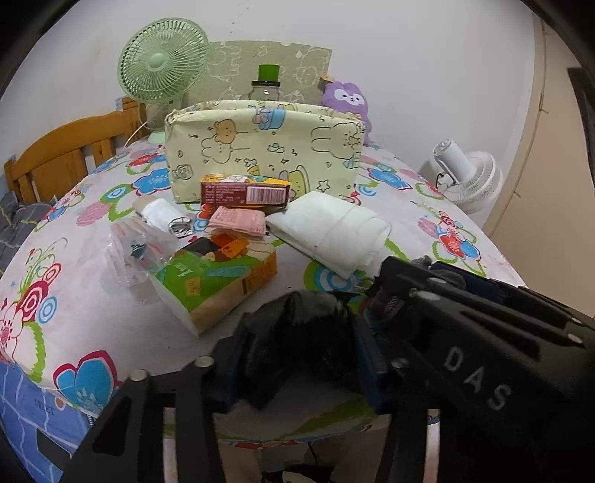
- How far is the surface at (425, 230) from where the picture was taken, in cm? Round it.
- Roughly 25 cm
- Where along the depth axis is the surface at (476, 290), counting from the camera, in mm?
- Roughly 101 mm
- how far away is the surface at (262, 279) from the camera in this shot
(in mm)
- Roughly 148 mm
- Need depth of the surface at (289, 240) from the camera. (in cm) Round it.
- Roughly 19 cm
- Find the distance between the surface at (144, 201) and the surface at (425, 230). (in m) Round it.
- Roughly 0.32 m
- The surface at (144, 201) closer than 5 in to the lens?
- No
